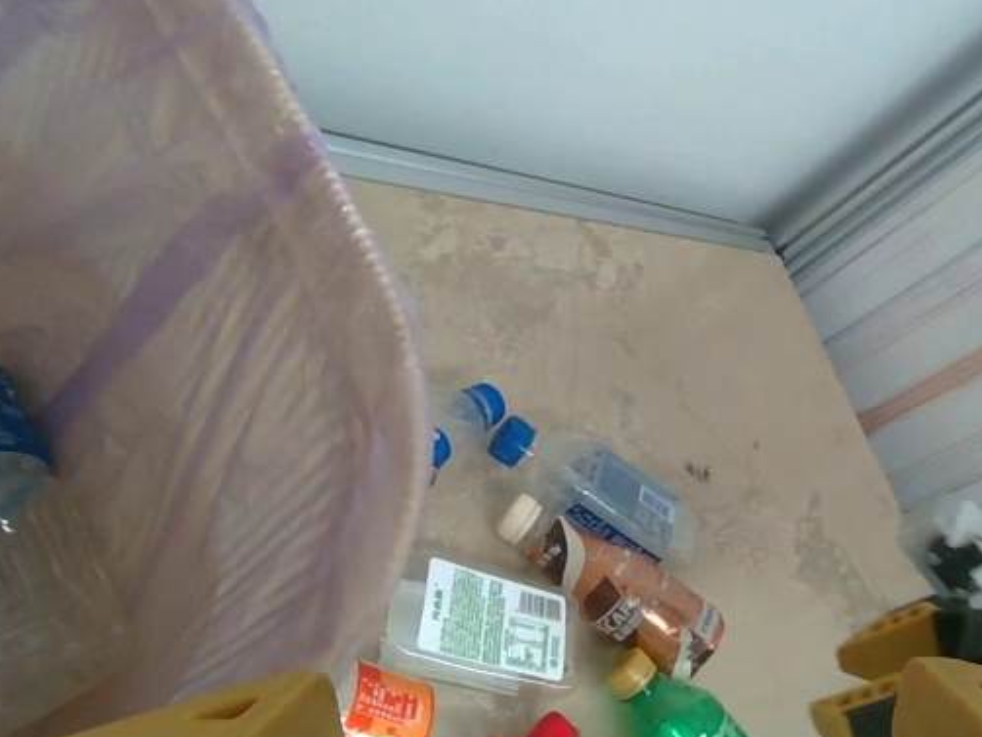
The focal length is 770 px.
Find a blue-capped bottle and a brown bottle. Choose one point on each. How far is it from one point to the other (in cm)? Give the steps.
Blue-capped bottle: at (576, 476), depth: about 51.3 cm
Brown bottle: at (640, 606), depth: about 49.0 cm
Offset in the image plane: about 9.3 cm
Depth offset = 51.3 - 49.0 = 2.3 cm
Total distance = sqrt(offset in the image plane^2 + depth offset^2) = sqrt(9.3^2 + 2.3^2) = 9.6 cm
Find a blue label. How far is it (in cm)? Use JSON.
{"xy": [14, 433], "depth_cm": 25.5}
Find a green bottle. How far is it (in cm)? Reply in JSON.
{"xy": [687, 736], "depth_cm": 46.6}
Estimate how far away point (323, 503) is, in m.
0.163
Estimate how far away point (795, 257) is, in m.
1.024
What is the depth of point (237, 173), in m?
0.176
